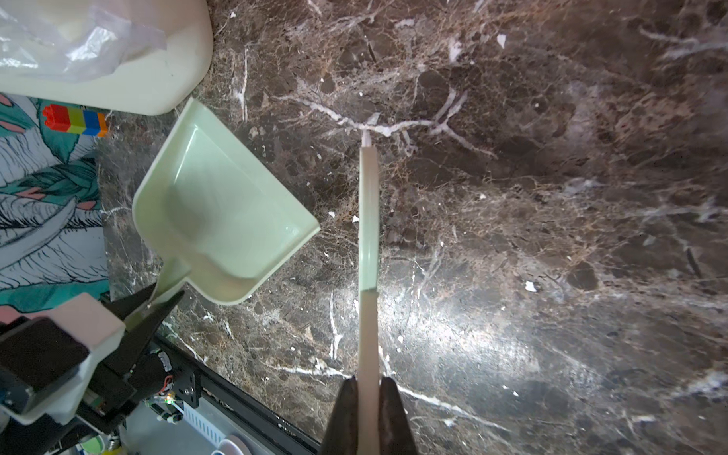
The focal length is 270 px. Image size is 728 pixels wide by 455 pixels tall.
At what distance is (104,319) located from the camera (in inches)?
6.17

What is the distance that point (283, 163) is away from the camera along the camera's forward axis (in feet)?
0.970

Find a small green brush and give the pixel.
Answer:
(369,220)

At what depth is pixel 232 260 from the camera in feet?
0.822

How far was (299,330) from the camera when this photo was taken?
30.8 cm

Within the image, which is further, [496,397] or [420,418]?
[420,418]

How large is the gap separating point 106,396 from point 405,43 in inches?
13.10

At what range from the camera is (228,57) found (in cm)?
32.4

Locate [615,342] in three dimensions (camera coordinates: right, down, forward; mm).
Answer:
(159, 68, 166)

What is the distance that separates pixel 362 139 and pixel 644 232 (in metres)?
0.201

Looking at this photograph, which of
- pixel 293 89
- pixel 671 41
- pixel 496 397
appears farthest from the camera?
pixel 293 89

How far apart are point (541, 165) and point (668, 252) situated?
0.081m

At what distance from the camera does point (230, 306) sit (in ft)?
1.227

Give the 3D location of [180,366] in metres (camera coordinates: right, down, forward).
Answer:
(-0.314, 0.223, 0.449)

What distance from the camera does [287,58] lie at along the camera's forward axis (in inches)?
11.01

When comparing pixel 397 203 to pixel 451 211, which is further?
pixel 397 203

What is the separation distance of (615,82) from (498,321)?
157 mm

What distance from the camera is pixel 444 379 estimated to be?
8.85 inches
